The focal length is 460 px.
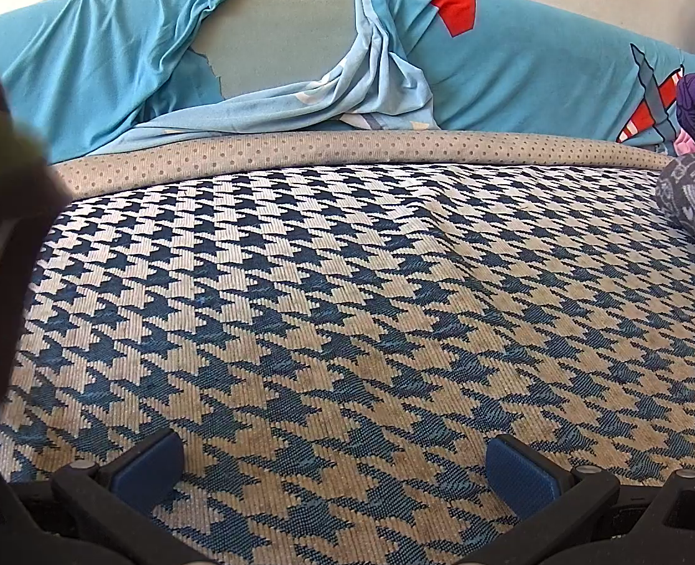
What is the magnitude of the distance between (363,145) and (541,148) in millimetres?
178

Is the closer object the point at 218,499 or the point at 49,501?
the point at 49,501

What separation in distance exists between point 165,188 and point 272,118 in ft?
0.313

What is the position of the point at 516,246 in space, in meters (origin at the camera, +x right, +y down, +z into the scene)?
(0.097, -0.022, 0.255)

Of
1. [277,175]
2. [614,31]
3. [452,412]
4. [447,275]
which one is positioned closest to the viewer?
[452,412]

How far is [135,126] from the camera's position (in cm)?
31.3

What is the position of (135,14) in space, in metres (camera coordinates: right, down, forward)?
(-0.164, -0.219, 0.296)

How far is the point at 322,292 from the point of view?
0.686 feet

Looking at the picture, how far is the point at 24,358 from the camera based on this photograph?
164 millimetres

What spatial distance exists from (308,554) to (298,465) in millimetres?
31

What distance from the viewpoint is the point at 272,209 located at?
0.894ft

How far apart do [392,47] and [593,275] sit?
242 mm

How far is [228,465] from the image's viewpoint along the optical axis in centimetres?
13.5

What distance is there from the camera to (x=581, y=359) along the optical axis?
0.181 m

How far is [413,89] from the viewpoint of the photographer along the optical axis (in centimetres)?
36.3

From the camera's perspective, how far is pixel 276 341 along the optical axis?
0.182 m

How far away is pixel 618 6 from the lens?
0.472 m

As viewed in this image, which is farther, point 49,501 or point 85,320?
point 85,320

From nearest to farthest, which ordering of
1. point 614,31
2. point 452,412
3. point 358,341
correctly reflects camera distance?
1. point 452,412
2. point 358,341
3. point 614,31

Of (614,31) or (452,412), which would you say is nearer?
(452,412)

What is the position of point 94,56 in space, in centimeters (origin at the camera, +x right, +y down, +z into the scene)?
(-19.3, -18.2, 29.3)

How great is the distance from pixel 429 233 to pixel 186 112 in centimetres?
20.9

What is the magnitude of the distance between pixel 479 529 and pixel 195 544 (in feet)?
0.277
